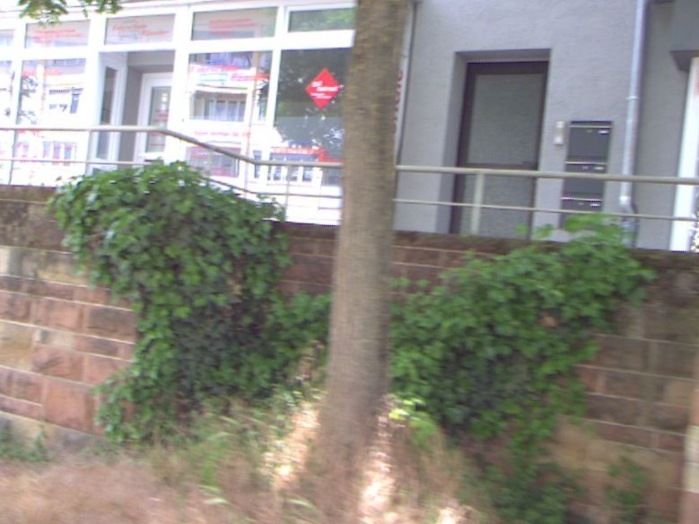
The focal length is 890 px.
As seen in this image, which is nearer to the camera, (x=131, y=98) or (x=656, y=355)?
(x=656, y=355)

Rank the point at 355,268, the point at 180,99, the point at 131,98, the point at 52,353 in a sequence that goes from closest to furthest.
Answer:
the point at 355,268 < the point at 52,353 < the point at 180,99 < the point at 131,98

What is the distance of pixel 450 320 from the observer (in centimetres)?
553

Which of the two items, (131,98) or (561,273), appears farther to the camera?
(131,98)

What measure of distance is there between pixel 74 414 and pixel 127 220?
1.42 meters

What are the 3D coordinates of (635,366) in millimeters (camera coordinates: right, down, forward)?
(1747, 621, 5509)

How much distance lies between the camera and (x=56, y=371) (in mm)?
5880

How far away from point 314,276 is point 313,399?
38.5 inches

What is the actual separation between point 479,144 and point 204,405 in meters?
5.30

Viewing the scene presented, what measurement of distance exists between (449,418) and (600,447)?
952 mm

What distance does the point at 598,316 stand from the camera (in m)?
5.37

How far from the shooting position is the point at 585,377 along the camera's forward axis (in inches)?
221

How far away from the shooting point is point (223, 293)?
5994mm

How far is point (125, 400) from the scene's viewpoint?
5553 millimetres

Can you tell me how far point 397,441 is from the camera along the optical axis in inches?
189

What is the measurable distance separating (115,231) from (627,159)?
17.0ft

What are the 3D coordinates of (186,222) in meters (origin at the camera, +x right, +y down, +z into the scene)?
(-1.07, -0.24, 5.74)

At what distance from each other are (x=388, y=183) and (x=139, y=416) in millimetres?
2256

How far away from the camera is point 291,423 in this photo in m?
5.09

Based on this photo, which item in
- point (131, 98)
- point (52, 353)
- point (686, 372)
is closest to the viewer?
point (686, 372)

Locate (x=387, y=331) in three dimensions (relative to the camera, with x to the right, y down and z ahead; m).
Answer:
(0.20, 0.36, 4.71)

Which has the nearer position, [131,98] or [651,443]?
[651,443]

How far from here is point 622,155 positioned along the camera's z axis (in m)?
8.68
